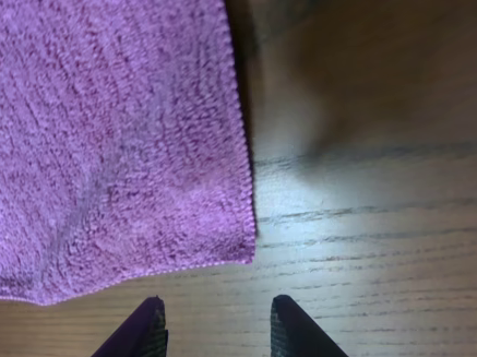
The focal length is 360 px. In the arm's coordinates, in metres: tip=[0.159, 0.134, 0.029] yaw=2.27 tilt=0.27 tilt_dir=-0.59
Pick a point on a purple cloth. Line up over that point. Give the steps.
Purple cloth: at (60, 174)
Going straight down, the gripper lands at: (244, 234)
Error right in the picture ≈ -0.076 m
Error up in the picture ≈ 0.013 m
Picture right, in the arm's axes = (cos(yaw), sin(yaw)) = (cos(2.27), sin(2.27)) = (-0.644, 0.765)
Picture up, in the arm's axes = (-sin(yaw), cos(yaw)) = (-0.765, -0.644)
Move = error right * picture right + error up * picture up = -0.076 * (-0.644, 0.765) + 0.013 * (-0.765, -0.644) = (0.039, -0.067) m
Goal = tip + move = (0.159, 0.134) + (0.039, -0.067) = (0.198, 0.067) m
Length of the move = sqrt(0.039^2 + (-0.067)^2) = 0.078 m
Lined up to begin with (within 0.02 m)? 0.078 >= 0.02, so no
